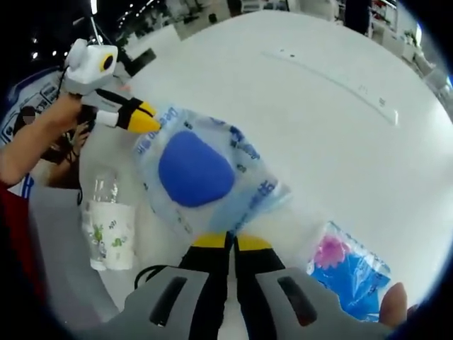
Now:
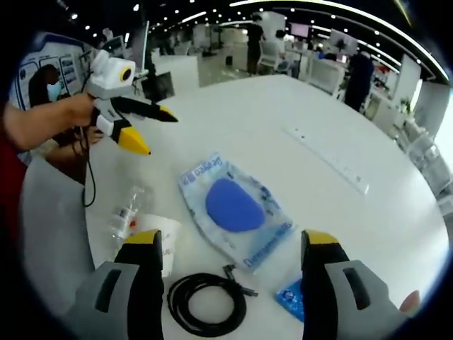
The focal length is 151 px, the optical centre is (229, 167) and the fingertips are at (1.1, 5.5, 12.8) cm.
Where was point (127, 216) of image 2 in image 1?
[91, 208]
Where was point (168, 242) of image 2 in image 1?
[116, 230]
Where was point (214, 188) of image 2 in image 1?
[167, 149]
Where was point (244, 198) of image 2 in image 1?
[205, 153]
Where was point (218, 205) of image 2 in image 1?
[172, 172]
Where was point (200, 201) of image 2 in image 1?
[153, 170]
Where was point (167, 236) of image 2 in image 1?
[112, 224]
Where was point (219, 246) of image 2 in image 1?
[173, 229]
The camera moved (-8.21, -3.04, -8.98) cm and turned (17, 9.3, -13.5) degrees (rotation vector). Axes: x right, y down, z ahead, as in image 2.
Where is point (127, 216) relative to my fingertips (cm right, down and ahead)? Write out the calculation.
Same point in image 1: (91, 208)
Lens distortion: too large to triangulate
Estimated depth ≈ 18.2 cm
Right of the camera ≈ -15.6 cm
Down from the camera ≈ 7.5 cm
Offset = (right, down, depth) - fingertips = (-15.6, 7.5, 18.2) - (1.1, 5.5, 12.8) = (-16.7, 2.0, 5.4) cm
If I closed now, would that point be between the fingertips? no
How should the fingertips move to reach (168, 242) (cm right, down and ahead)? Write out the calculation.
Same point in image 1: (116, 230)
Lens distortion: too large to triangulate
Estimated depth ≈ 16.8 cm
Right of the camera ≈ -8.0 cm
Down from the camera ≈ 9.8 cm
Offset = (right, down, depth) - fingertips = (-8.0, 9.8, 16.8) - (1.1, 5.5, 12.8) = (-9.1, 4.3, 4.0) cm
If I closed now, would that point be between the fingertips? no
